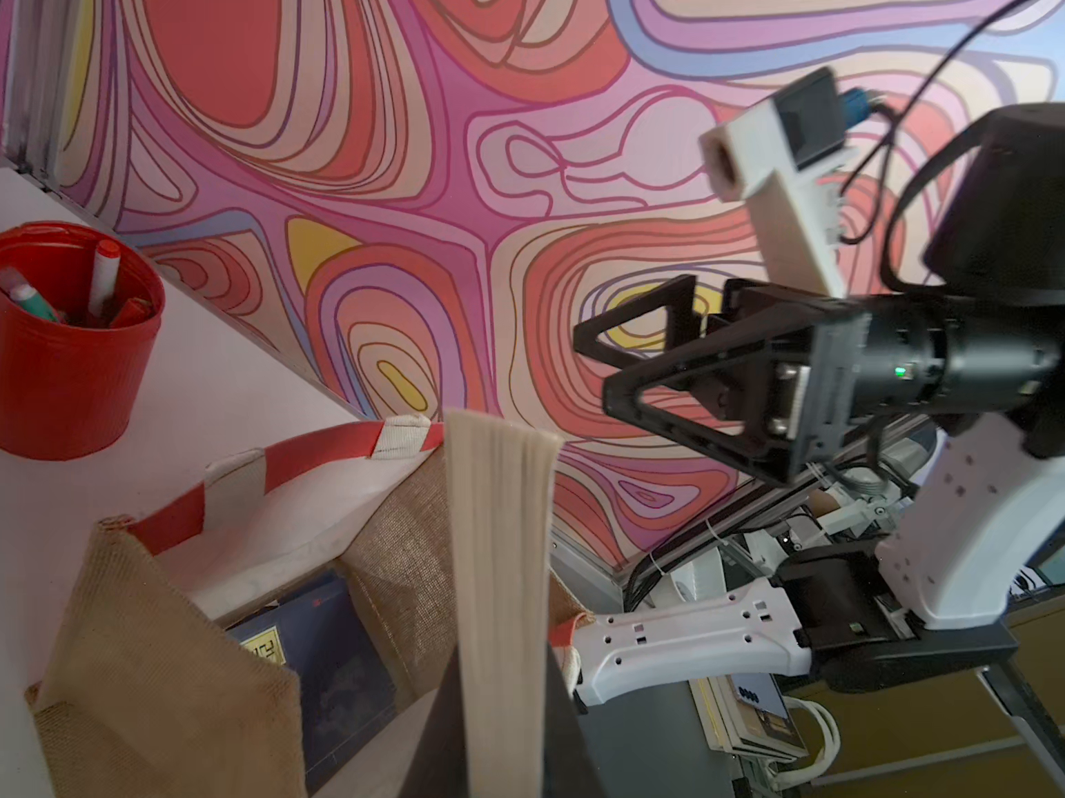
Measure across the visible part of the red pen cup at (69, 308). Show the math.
Real span ~ 18.3 cm
Edge pixels: (55, 459), (77, 225)
Span in the image = sqrt((77 - 55)**2 + (459 - 225)**2) = 235 px
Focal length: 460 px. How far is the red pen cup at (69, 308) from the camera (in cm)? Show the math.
Distance from the camera = focal length * real span / span in the image = 460 * 18.3 / 235 = 35.8 cm
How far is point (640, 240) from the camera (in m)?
0.528
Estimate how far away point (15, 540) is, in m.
0.352
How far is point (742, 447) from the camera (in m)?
0.192
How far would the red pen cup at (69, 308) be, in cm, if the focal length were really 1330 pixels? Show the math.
Distance from the camera = focal length * real span / span in the image = 1330 * 18.3 / 235 = 103.6 cm
